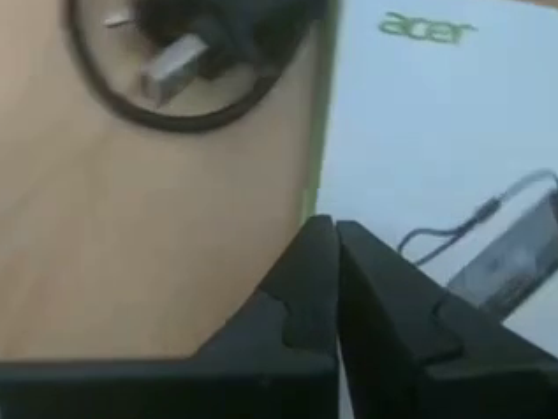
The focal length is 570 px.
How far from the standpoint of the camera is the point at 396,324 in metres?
0.07

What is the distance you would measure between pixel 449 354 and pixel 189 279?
0.07m

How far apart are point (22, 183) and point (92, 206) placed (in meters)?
0.02

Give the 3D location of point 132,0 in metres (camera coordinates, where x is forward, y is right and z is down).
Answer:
(0.124, -0.032, -0.046)

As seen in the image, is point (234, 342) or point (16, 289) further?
point (16, 289)

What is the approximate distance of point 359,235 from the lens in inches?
3.94

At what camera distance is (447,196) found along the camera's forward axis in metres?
0.12

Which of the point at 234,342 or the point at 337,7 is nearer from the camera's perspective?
the point at 234,342

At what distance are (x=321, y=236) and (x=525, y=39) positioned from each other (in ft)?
0.23

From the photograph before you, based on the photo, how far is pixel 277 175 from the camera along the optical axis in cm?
12.4

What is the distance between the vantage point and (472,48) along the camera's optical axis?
0.13m

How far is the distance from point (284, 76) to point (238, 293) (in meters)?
0.05

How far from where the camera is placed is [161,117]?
4.86 inches

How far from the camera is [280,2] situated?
0.406 feet

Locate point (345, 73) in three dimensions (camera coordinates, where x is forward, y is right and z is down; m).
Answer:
(0.123, 0.015, -0.030)

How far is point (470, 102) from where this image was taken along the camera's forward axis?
12.3cm

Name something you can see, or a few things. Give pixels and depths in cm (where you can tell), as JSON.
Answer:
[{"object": "white Acer box", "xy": [546, 185], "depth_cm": 12.3}, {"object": "coiled black cable", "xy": [220, 9]}]
